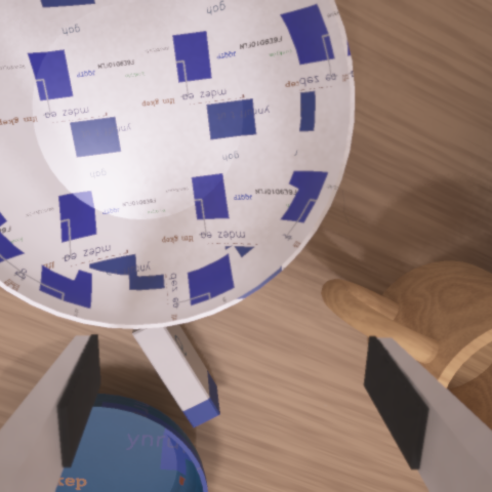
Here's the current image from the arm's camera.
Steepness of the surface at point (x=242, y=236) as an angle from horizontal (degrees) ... 46°
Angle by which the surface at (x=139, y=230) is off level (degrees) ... 36°
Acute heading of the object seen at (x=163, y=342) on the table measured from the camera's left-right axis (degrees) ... 63°
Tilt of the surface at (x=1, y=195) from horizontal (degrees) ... 44°
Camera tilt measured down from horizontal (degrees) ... 72°
